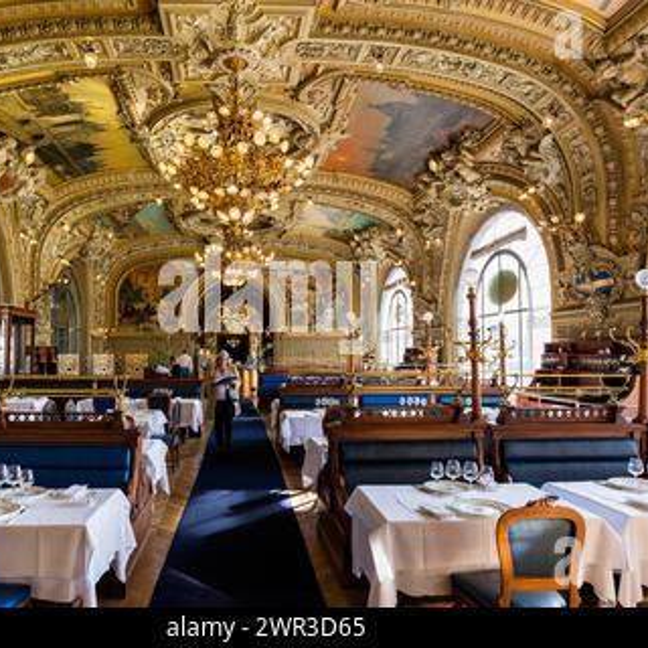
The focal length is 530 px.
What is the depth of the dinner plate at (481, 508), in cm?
280.3
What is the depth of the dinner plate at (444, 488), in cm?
316.9
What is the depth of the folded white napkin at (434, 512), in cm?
274.8
